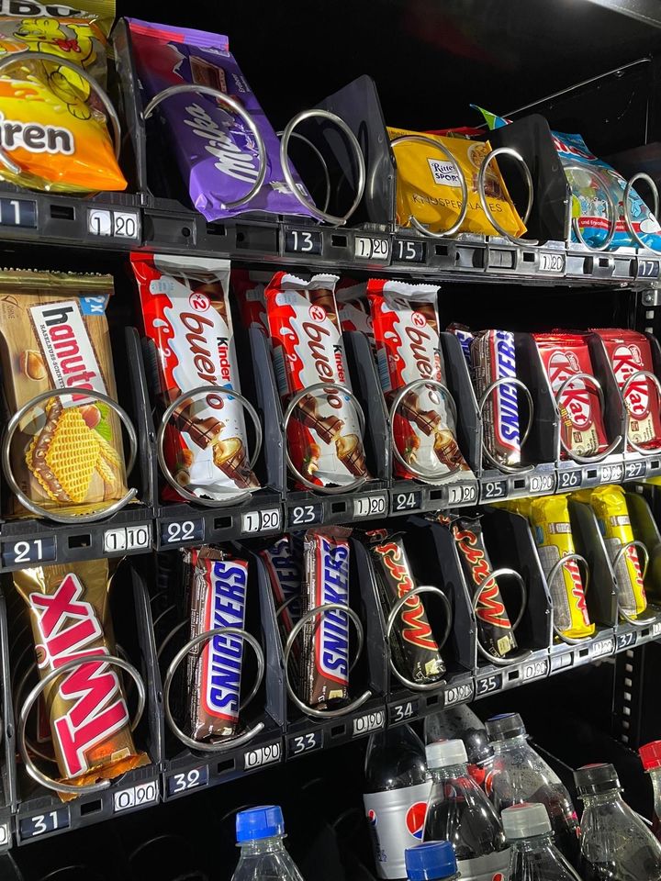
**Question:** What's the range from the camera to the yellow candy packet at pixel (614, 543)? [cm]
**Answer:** Approximately 81.5cm

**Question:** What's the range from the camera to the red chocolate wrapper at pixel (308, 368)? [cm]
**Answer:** Approximately 64.4cm

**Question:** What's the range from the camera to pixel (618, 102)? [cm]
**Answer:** Approximately 84.4cm

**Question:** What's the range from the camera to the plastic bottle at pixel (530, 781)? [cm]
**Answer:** Approximately 69.6cm

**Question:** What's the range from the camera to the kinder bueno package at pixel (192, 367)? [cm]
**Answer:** Approximately 60.1cm

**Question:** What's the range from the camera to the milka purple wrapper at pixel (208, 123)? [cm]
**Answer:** Approximately 59.2cm

